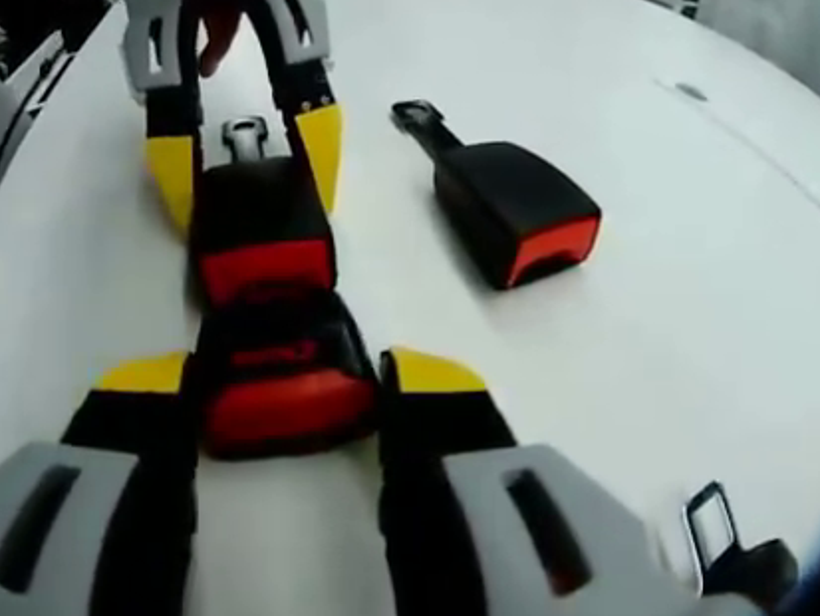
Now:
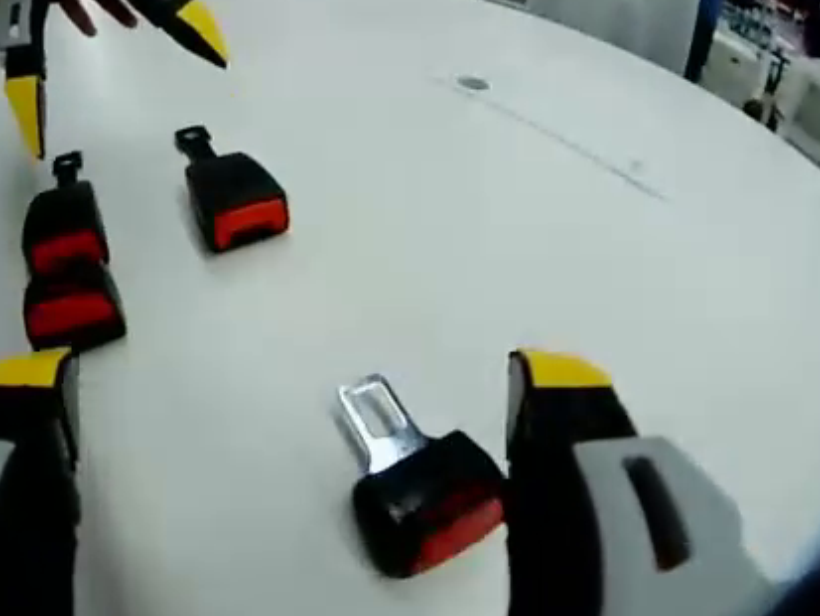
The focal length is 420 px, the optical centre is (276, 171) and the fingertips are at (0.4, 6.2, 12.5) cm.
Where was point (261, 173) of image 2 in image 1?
[561, 179]
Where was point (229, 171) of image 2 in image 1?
[519, 173]
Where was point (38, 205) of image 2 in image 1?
[209, 188]
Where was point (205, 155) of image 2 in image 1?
[448, 143]
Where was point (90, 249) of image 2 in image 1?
[313, 275]
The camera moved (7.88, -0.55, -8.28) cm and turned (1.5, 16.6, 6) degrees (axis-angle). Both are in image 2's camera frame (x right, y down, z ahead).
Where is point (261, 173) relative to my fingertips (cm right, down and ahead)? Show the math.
Match in image 1: (561, 179)
Lens distortion: too large to triangulate
Depth ≈ 25.1 cm
Right of the camera = (x - centre x) * depth / focal length = (261 - 276) * 25.1 / 420 = -0.9 cm
Down from the camera = (y - centre y) * depth / focal length = (173 - 171) * 25.1 / 420 = 0.1 cm
Offset = (right, down, depth) - fingertips = (-0.9, 0.1, 25.1) - (0.4, 6.2, 12.5) = (-1.3, -6.1, 12.6) cm
Between the fingers? no
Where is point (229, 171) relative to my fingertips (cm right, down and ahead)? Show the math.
Match in image 1: (519, 173)
Lens distortion: too large to triangulate
Depth ≈ 25.6 cm
Right of the camera = (x - centre x) * depth / focal length = (229 - 276) * 25.6 / 420 = -2.9 cm
Down from the camera = (y - centre y) * depth / focal length = (171 - 171) * 25.6 / 420 = 0.0 cm
Offset = (right, down, depth) - fingertips = (-2.9, 0.0, 25.6) - (0.4, 6.2, 12.5) = (-3.3, -6.2, 13.1) cm
Between the fingers? no
